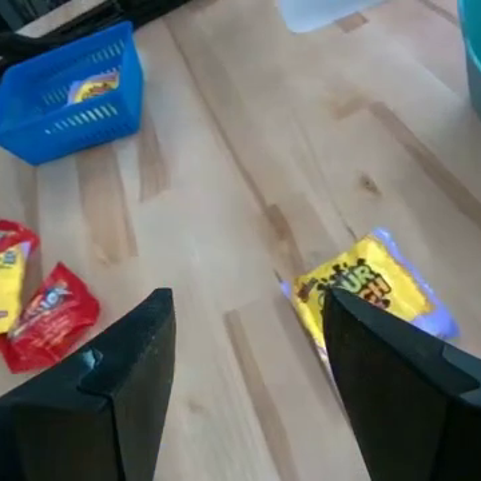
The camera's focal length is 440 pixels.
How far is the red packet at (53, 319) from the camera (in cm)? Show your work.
Physical size ~ 7.6 cm
Opposite edges: (12, 371), (83, 283)
Apparent size = sqrt((83 - 12)**2 + (371 - 283)**2) = 113 px
Distance from the camera = focal length * physical size / apparent size = 440 * 7.6 / 113 = 29.6 cm
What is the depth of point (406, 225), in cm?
27.3
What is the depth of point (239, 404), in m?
0.249
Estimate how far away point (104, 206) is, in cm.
38.0
